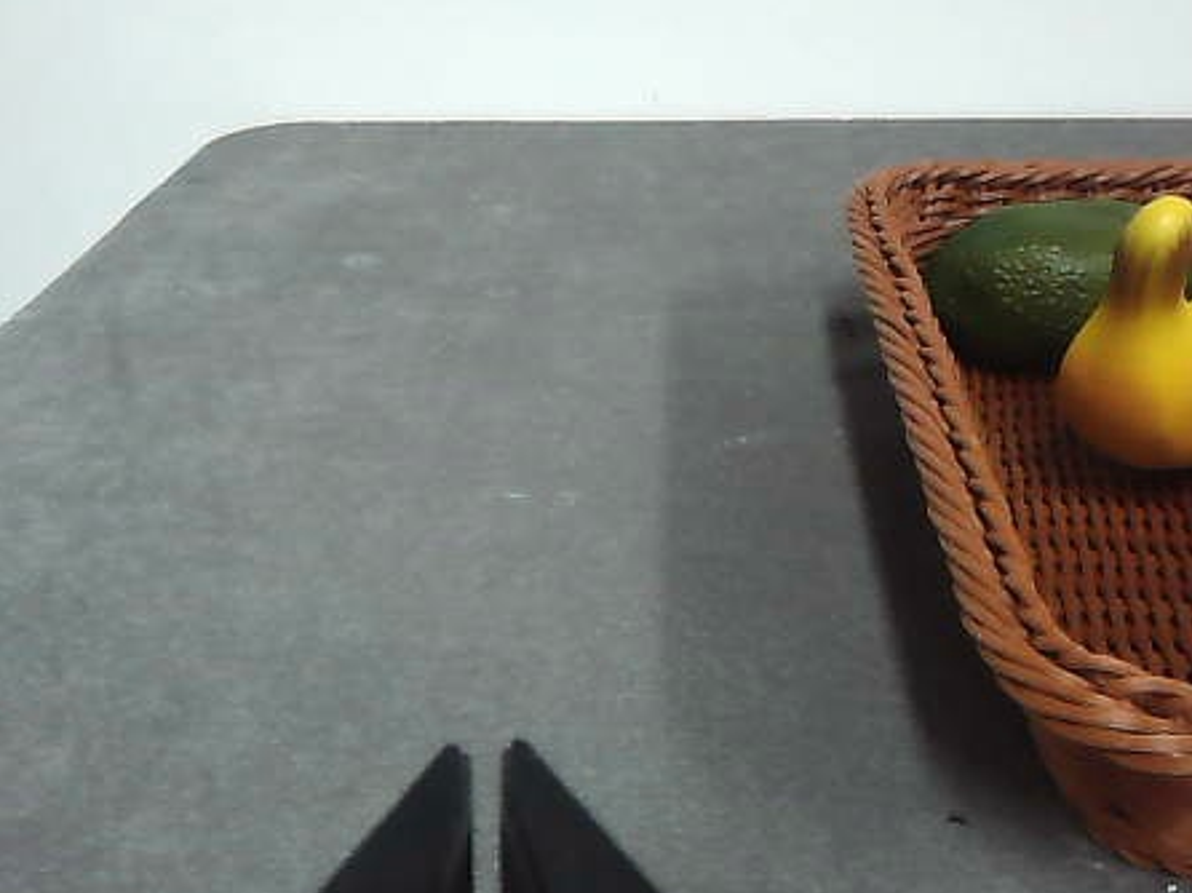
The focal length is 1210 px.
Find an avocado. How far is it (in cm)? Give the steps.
Location: (1032, 271)
Endpoints: (1030, 204), (1030, 372)
Span in pixels = 372 − 204 = 168 px
Real span ≈ 5.5 cm
Depth = focal length × real span / span in pixels = 1210 × 5.5 / 168 = 39.6 cm
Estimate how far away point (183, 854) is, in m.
0.267
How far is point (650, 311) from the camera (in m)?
0.490
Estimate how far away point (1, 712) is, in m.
0.307
